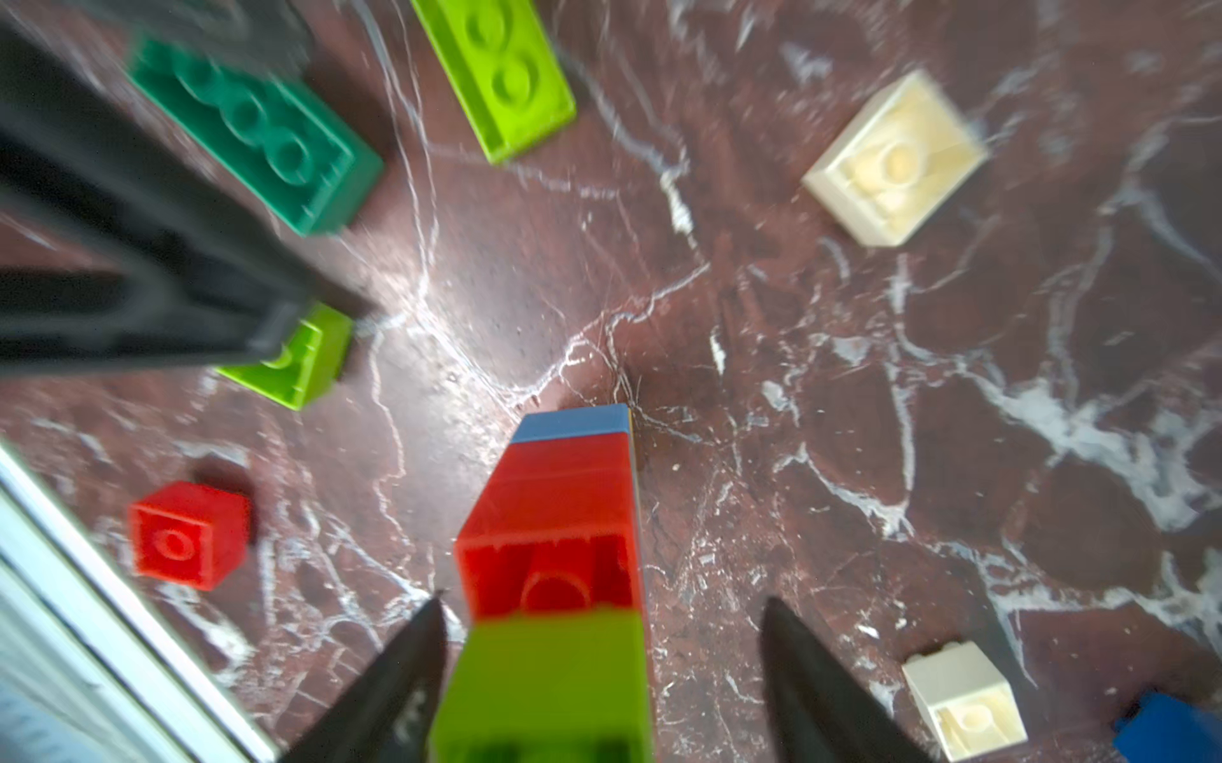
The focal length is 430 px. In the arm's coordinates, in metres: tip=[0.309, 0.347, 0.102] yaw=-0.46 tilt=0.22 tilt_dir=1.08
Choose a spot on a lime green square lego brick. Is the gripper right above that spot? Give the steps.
Lime green square lego brick: at (490, 41)
Where the gripper would land: (602, 452)
Offset right in the picture ≈ -0.036 m
Offset up in the picture ≈ 0.134 m
Picture right, in the arm's axes = (cos(yaw), sin(yaw)) = (cos(-0.46), sin(-0.46)) = (0.896, -0.444)
Picture up, in the arm's axes = (-sin(yaw), cos(yaw)) = (0.444, 0.896)
Move = offset right · picture right + offset up · picture up = -0.036 · (0.896, -0.444) + 0.134 · (0.444, 0.896) = (0.027, 0.136) m
New position = tip + move = (0.309, 0.347) + (0.027, 0.136) = (0.336, 0.483) m
Distance to move = √(0.027² + 0.136²) = 0.139 m
Lined up (within 0.02 m)? 0.139 ≥ 0.02, so no
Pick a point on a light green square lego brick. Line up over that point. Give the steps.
Light green square lego brick: at (294, 377)
Where the gripper would land: (602, 452)
Offset right in the picture ≈ -0.111 m
Offset up in the picture ≈ 0.033 m
Picture right, in the arm's axes = (cos(yaw), sin(yaw)) = (cos(-0.46), sin(-0.46)) = (0.896, -0.444)
Picture up, in the arm's axes = (-sin(yaw), cos(yaw)) = (0.444, 0.896)
Move = offset right · picture right + offset up · picture up = -0.111 · (0.896, -0.444) + 0.033 · (0.444, 0.896) = (-0.085, 0.079) m
New position = tip + move = (0.309, 0.347) + (-0.085, 0.079) = (0.224, 0.426) m
Distance to move = √((-0.085)² + 0.079²) = 0.116 m
Lined up before the move (within 0.02 m)? 0.116 ≥ 0.02, so no
